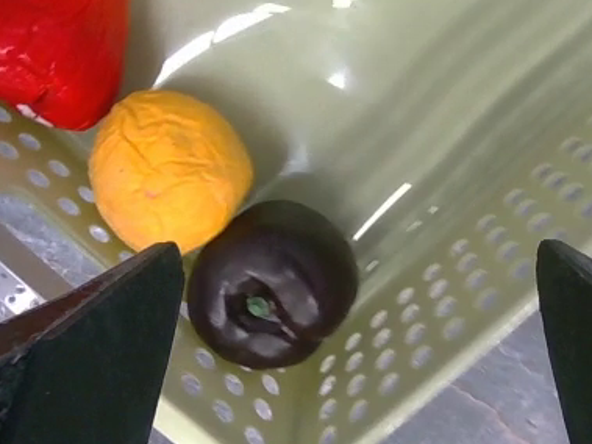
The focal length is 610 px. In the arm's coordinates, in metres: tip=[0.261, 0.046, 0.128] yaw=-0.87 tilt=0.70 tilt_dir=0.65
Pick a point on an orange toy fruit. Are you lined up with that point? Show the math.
Orange toy fruit: pixel (171, 166)
Going straight down, the gripper lands at: (346, 176)
Error right in the image ~ -0.059 m
Error up in the image ~ 0.013 m
Image right, in the arm's axes = (cos(yaw), sin(yaw)) = (cos(-0.87), sin(-0.87)) = (0.645, -0.764)
Image up, in the arm's axes = (-sin(yaw), cos(yaw)) = (0.764, 0.645)
Move = error right * image right + error up * image up = -0.059 * (0.645, -0.764) + 0.013 * (0.764, 0.645) = (-0.028, 0.053) m
New position = tip + move = (0.261, 0.046) + (-0.028, 0.053) = (0.233, 0.099) m
Distance to move = sqrt((-0.028)**2 + 0.053**2) = 0.060 m
Lined up (within 0.02 m)? 0.060 >= 0.02, so no
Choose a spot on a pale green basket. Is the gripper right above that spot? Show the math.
Pale green basket: pixel (475, 25)
Going straight down, the gripper lands at: (346, 176)
Error right in the image ~ 0.053 m
Error up in the image ~ 0.061 m
Image right, in the arm's axes = (cos(yaw), sin(yaw)) = (cos(-0.87), sin(-0.87)) = (0.645, -0.764)
Image up, in the arm's axes = (-sin(yaw), cos(yaw)) = (0.764, 0.645)
Move = error right * image right + error up * image up = 0.053 * (0.645, -0.764) + 0.061 * (0.764, 0.645) = (0.081, -0.001) m
New position = tip + move = (0.261, 0.046) + (0.081, -0.001) = (0.342, 0.045) m
Distance to move = sqrt(0.081**2 + (-0.001)**2) = 0.081 m
Lined up (within 0.02 m)? 0.081 >= 0.02, so no
